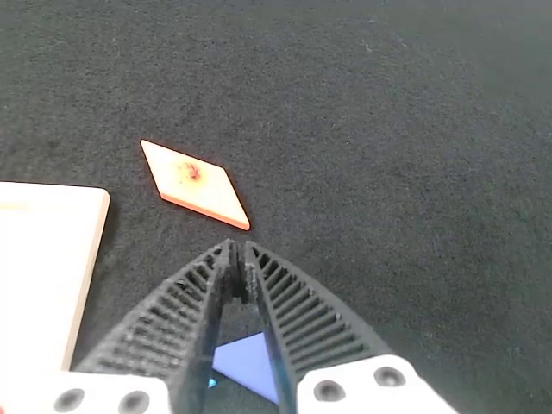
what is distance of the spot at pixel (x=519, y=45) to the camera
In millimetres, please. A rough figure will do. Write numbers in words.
two hundred eighty-seven millimetres
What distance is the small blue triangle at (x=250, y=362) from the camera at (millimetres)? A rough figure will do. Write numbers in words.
one hundred sixty millimetres
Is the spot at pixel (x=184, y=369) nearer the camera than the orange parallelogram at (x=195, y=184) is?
yes
